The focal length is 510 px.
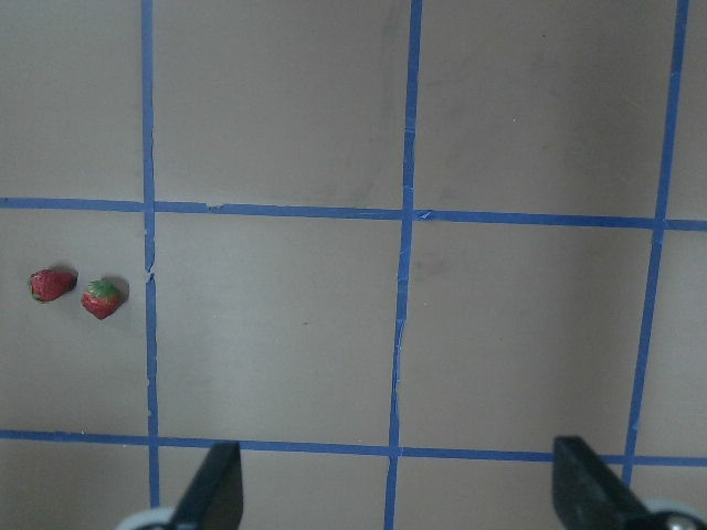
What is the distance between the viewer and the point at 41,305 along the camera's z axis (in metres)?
0.500

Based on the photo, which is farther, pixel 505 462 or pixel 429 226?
pixel 505 462

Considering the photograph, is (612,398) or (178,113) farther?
(612,398)

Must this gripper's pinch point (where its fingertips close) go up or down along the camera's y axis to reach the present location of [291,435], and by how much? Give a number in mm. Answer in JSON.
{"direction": "down", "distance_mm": 112}

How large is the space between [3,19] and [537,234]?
52.9cm

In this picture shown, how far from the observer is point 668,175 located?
47.4cm

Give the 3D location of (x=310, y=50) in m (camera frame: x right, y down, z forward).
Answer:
(-0.040, -0.196, 0.462)

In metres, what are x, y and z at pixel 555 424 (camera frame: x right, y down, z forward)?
(0.200, 0.158, 0.512)

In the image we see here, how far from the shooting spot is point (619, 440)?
0.513 meters

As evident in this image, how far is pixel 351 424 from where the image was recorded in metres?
0.514

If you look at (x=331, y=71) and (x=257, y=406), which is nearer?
(x=331, y=71)

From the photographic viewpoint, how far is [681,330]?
496 millimetres

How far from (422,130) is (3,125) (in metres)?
0.389

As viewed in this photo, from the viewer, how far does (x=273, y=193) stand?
482mm

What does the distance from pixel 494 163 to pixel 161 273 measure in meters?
0.331

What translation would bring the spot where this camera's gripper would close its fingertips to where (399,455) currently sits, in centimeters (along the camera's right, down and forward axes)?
(3.3, 13.3, 35.8)

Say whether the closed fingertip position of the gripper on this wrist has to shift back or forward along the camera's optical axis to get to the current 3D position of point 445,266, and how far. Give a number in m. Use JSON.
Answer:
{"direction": "forward", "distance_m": 0.329}

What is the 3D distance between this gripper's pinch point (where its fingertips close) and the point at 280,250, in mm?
347

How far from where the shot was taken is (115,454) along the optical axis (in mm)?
521

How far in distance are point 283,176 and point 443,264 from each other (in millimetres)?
173

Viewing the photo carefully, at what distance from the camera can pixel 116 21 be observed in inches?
18.14

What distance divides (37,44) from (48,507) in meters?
0.459

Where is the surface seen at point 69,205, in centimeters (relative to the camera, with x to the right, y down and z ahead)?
(-27.1, -5.8, 48.4)

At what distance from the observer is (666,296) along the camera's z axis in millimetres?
491

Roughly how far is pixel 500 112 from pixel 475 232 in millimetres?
112
